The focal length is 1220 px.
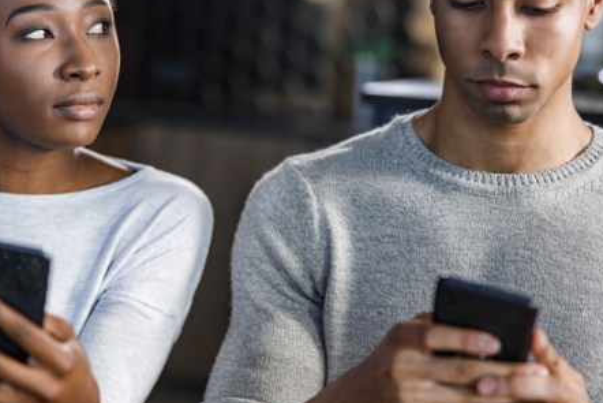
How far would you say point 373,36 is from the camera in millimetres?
4859

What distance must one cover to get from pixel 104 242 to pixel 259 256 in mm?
208

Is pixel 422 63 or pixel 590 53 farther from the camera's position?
pixel 422 63

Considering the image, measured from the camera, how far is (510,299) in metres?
1.09

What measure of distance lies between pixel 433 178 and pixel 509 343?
477 millimetres

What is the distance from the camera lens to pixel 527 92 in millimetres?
1452

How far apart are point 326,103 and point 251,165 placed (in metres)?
0.78

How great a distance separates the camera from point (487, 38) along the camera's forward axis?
1.42m

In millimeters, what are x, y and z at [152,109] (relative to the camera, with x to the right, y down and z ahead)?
(-562, -344, 4579)

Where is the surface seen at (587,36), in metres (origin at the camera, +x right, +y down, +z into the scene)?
(0.69, -0.40, 2.97)

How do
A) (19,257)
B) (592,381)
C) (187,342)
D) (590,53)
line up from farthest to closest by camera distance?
(187,342)
(590,53)
(592,381)
(19,257)

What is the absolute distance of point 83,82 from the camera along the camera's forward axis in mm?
1518

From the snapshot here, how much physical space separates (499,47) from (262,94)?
361 centimetres

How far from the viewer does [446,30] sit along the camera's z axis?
1.45 m

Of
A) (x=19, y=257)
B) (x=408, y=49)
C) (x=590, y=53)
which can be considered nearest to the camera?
(x=19, y=257)

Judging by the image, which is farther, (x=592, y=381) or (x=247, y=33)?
(x=247, y=33)

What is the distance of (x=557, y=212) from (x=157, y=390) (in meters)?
2.82

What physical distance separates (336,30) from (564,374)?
3.78 m

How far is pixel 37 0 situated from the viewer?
153cm

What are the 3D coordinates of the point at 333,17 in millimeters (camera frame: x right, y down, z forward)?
(128, -737, 4877)

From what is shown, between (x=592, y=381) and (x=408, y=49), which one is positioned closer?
(x=592, y=381)

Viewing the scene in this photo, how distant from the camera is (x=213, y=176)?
4236mm

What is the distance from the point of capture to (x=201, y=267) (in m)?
1.65
